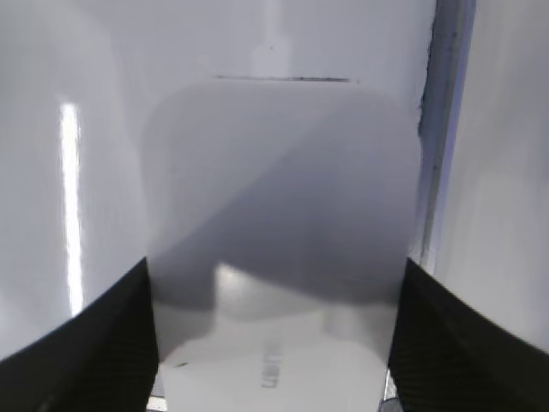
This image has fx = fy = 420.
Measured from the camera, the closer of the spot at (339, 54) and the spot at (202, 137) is the spot at (202, 137).
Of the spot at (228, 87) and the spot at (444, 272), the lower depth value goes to the spot at (228, 87).
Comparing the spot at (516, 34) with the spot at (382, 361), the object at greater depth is the spot at (516, 34).
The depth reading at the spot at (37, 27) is twenty-five centimetres.
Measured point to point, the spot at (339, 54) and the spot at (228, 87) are fifteen centimetres apart.
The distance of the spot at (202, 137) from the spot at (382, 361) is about seven centimetres.
